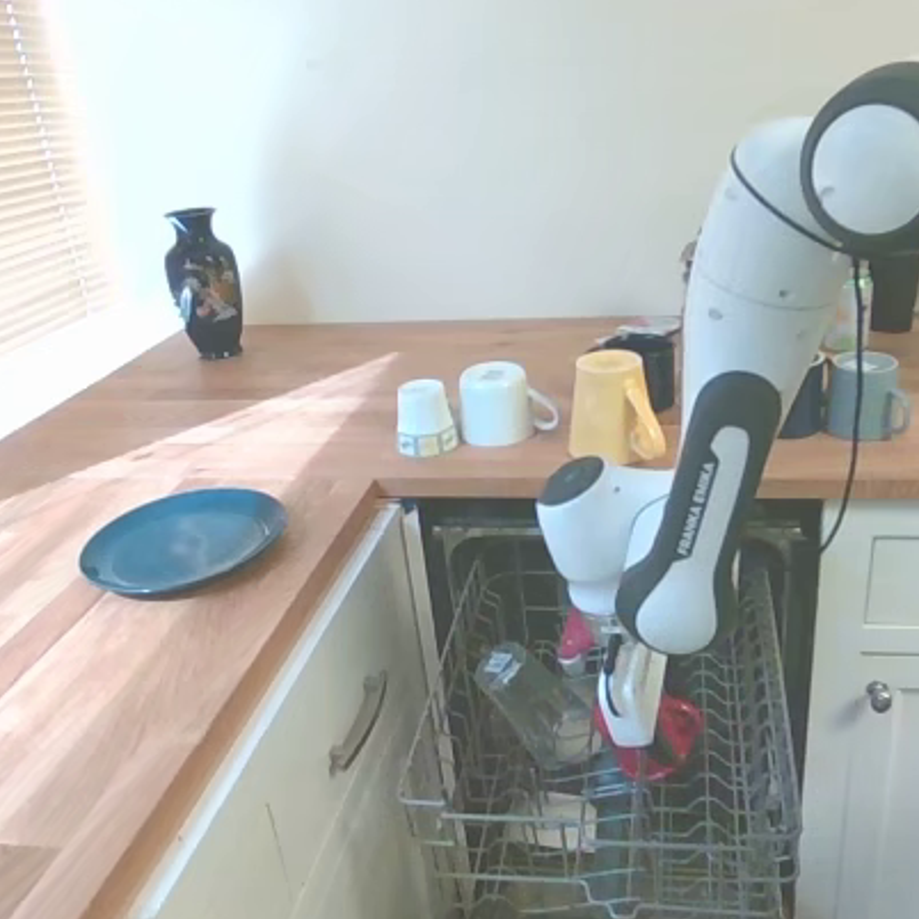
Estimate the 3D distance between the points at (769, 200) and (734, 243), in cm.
3.8
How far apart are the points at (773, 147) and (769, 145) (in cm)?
0.4
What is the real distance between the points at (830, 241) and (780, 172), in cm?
5.8
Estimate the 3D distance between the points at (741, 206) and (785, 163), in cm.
4.0
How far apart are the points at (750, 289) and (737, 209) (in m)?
0.055
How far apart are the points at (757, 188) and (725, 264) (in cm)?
5.6
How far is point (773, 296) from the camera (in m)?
0.623
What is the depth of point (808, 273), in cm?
61.4
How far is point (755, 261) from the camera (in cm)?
61.6
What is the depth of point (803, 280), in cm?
61.6
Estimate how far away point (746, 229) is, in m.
0.612
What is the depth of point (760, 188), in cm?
59.9
